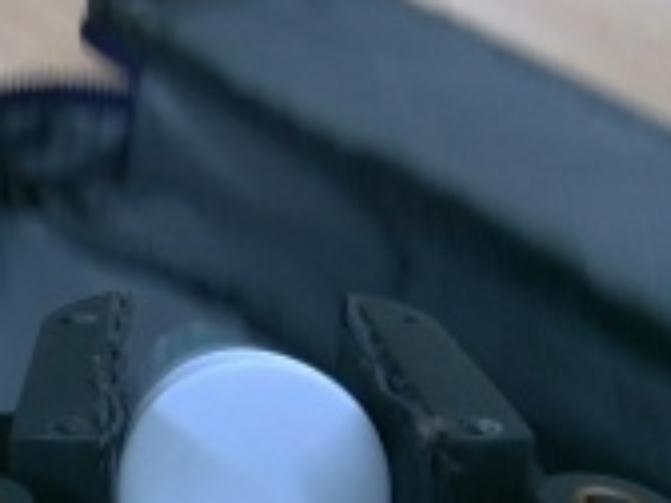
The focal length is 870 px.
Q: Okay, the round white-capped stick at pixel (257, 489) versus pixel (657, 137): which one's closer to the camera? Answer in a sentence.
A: Of pixel (657, 137) and the round white-capped stick at pixel (257, 489), the one nearer the lens is the round white-capped stick at pixel (257, 489).
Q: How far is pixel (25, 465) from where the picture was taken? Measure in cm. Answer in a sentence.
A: The range from the camera to pixel (25, 465) is 7.1 cm.
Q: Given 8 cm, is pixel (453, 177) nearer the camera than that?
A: no
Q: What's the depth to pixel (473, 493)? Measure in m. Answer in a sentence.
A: From the lens, pixel (473, 493) is about 0.077 m away.
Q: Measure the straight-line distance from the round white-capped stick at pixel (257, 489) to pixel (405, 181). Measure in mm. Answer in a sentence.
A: The distance of the round white-capped stick at pixel (257, 489) from pixel (405, 181) is about 92 mm.
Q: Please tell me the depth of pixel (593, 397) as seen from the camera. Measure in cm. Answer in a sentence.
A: The distance from the camera to pixel (593, 397) is 15.8 cm.
